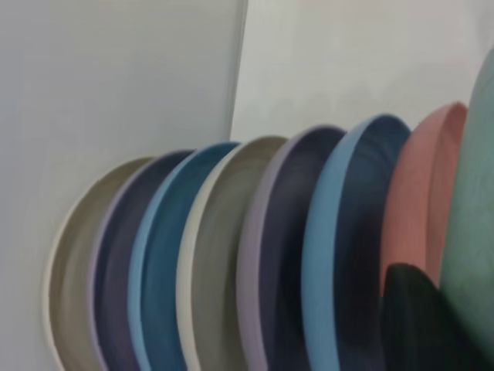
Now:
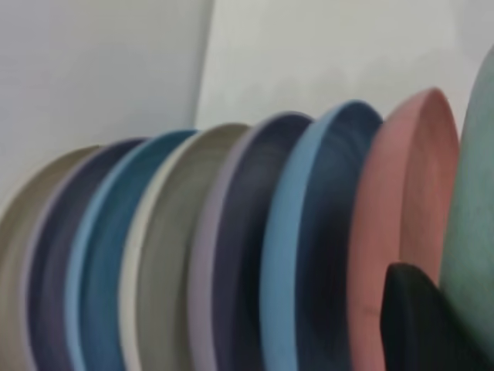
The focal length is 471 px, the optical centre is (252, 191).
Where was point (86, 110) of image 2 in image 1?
[132, 129]
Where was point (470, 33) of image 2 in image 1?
[492, 47]
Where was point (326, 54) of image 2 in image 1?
[353, 70]
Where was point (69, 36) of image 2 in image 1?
[116, 62]
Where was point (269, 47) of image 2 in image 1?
[300, 64]
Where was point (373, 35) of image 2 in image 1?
[399, 51]
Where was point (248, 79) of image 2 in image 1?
[280, 95]
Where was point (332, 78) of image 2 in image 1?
[360, 92]
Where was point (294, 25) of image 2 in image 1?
[323, 43]
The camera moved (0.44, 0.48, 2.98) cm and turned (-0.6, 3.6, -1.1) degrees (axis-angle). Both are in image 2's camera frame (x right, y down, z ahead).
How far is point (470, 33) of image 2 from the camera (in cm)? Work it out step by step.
Same point in image 1: (492, 47)
Lens distortion: small
With the camera's turn undone = (492, 47) rotated by (0.6, -3.6, 1.1) degrees = (459, 50)
Disparity in y = 50 - 33 = 17 px
Pixels from centre = 50 - 191 = -141 px
Depth = (focal length * move down - pixels from centre * move ahead) / disparity = (471 * 0.48 - (-141) * 2.98) / 17 = (226.08 - (-420.18)) / 17 = 646.26 / 17 = 38.0 cm
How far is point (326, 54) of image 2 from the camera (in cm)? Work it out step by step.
Same point in image 1: (353, 70)
Lens distortion: small
With the camera's turn undone = (353, 70) rotated by (0.6, -3.6, 1.1) degrees = (325, 68)
Disparity in y = 68 - 54 = 14 px
Pixels from centre = 68 - 191 = -123 px
Depth = (focal length * move down - pixels from centre * move ahead) / disparity = (471 * 0.48 - (-123) * 2.98) / 14 = (226.08 - (-366.54)) / 14 = 592.62 / 14 = 42.3 cm
